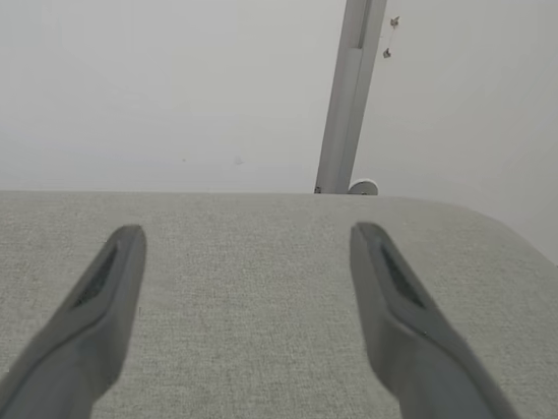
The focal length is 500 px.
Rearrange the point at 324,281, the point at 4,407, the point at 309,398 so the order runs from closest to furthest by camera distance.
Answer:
the point at 4,407
the point at 309,398
the point at 324,281

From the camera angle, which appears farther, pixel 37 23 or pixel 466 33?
pixel 466 33

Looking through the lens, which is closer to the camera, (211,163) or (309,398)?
(309,398)

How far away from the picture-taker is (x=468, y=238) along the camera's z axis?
0.439 meters

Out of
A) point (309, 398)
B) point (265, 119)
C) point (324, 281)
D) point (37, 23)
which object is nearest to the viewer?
point (309, 398)

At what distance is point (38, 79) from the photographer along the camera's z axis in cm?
48.9

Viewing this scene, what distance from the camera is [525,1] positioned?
586 mm

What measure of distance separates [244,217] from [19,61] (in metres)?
0.293

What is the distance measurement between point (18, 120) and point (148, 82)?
0.483 feet

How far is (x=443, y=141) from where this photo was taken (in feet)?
2.226

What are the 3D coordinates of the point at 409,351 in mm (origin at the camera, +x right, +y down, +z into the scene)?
(20, 21, 81)

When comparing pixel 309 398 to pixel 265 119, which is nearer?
pixel 309 398

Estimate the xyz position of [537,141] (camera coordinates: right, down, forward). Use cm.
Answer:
(35.3, -9.4, 70.7)

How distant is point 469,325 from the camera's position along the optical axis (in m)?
0.332

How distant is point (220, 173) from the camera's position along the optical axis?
0.602 metres

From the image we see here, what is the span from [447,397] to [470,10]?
1.977 feet

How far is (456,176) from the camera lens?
2.352 feet

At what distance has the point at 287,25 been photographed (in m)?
0.517

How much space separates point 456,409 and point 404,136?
2.034 ft

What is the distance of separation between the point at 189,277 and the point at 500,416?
269 millimetres

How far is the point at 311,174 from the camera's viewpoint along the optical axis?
0.636 metres

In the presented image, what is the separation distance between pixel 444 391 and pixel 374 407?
0.203 meters

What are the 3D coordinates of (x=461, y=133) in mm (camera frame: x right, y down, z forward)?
(242, -101, 676)
